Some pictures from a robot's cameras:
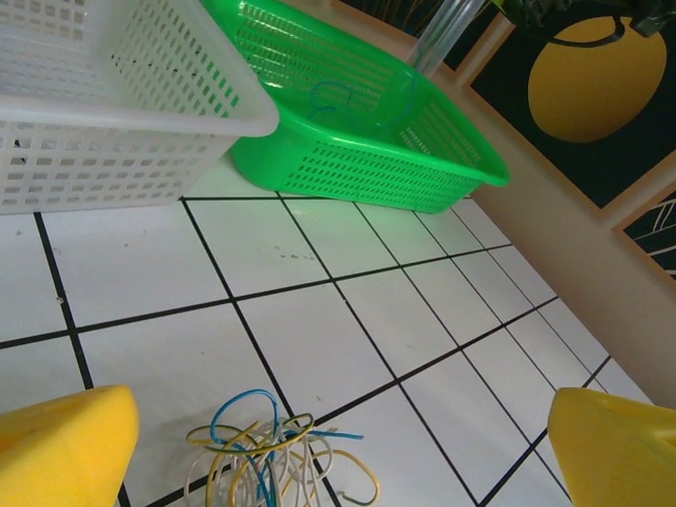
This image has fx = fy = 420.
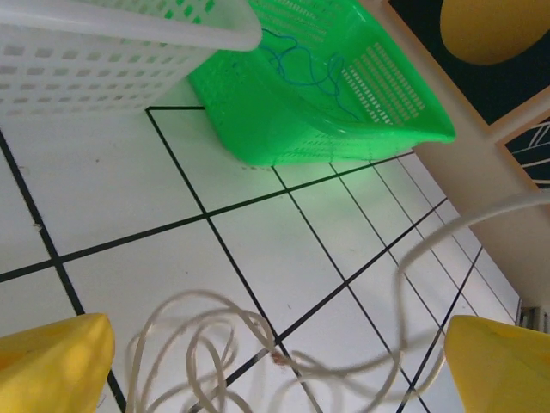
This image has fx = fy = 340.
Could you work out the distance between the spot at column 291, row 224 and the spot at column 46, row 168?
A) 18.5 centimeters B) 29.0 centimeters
A) 18.5 centimeters
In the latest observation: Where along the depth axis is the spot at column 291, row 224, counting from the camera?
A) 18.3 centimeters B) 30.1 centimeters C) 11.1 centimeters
B) 30.1 centimeters
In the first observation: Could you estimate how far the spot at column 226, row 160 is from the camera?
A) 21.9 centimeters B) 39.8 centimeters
B) 39.8 centimeters
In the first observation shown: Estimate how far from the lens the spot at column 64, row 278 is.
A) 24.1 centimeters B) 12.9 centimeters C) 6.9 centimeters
A) 24.1 centimeters
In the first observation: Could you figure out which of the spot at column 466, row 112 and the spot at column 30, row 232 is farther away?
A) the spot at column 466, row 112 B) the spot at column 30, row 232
A) the spot at column 466, row 112
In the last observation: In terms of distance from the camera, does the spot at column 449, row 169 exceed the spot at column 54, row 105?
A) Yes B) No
A) Yes
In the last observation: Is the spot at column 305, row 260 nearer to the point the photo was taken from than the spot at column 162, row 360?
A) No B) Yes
A) No
